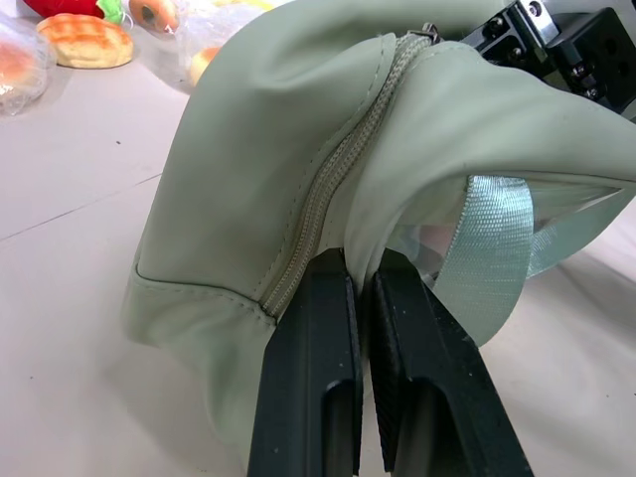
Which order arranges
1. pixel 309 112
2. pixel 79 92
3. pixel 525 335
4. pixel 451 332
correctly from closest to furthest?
1. pixel 451 332
2. pixel 309 112
3. pixel 525 335
4. pixel 79 92

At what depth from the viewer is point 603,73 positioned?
150 mm

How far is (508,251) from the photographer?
96mm

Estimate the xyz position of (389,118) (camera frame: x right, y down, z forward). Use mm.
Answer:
(16, -28, 92)

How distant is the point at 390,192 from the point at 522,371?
19.7 centimetres

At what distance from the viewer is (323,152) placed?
0.10 meters

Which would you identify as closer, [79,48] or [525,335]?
[525,335]

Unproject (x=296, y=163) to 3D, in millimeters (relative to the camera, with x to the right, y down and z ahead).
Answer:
(-6, -19, 102)

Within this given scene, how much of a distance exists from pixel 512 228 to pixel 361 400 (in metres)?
0.06

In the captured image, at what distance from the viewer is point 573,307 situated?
27.9 cm

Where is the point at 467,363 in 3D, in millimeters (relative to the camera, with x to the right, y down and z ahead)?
(23, 20, 62)

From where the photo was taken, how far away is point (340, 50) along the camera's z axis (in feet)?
0.34

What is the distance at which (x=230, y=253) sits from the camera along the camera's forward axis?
11.4 cm

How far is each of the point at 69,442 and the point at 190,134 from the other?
136mm

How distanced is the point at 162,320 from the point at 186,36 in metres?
0.35

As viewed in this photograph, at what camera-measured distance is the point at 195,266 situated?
0.12m

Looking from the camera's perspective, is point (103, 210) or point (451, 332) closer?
point (451, 332)

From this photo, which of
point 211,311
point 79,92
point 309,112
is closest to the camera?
point 309,112

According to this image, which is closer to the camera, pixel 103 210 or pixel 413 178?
pixel 413 178

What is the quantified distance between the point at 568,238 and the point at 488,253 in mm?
60

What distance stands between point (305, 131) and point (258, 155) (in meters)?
0.01

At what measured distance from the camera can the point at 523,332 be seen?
0.25 metres

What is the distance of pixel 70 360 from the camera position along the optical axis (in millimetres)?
177
